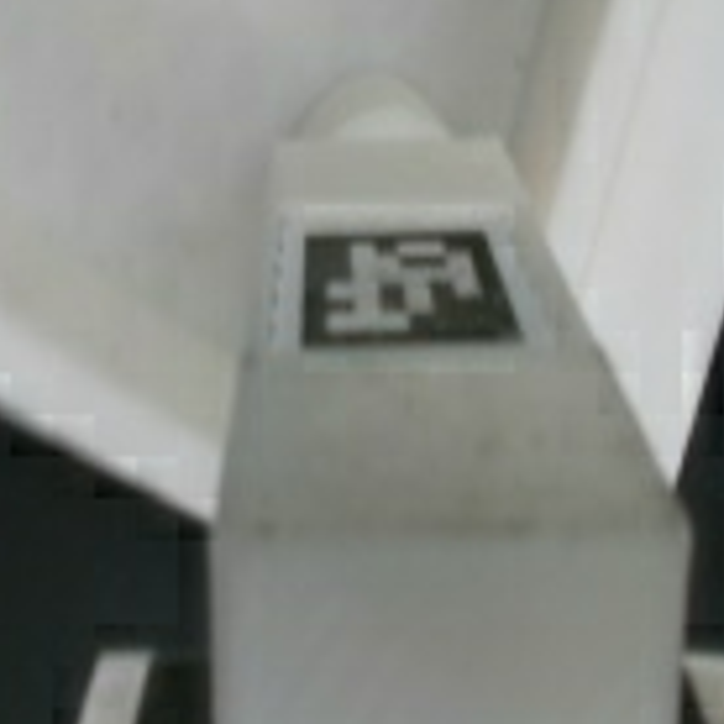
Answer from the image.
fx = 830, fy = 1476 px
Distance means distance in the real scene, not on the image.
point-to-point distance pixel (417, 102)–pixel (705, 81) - 4.4 centimetres
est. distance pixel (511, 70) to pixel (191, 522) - 7.2 centimetres
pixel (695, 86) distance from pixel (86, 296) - 9.4 centimetres
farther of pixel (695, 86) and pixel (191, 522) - pixel (191, 522)
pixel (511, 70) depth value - 14.0 centimetres
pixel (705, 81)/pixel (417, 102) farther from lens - pixel (417, 102)
